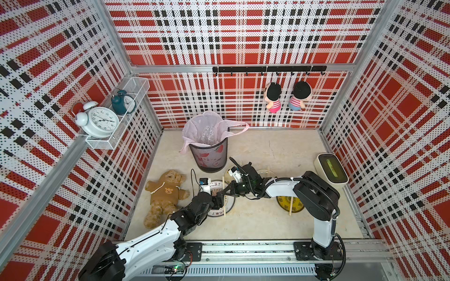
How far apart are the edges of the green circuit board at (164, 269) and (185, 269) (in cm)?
11.2
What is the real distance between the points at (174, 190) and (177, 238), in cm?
33.5
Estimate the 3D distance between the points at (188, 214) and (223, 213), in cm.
22.5
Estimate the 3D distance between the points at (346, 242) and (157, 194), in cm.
91.9
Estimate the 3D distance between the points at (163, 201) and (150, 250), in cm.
34.0
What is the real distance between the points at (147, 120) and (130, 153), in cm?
28.4
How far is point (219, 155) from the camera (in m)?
0.904
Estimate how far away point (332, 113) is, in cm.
113.9
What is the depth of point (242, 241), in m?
0.785
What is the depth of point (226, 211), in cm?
83.6
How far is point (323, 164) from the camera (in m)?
0.965
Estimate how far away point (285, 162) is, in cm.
106.9
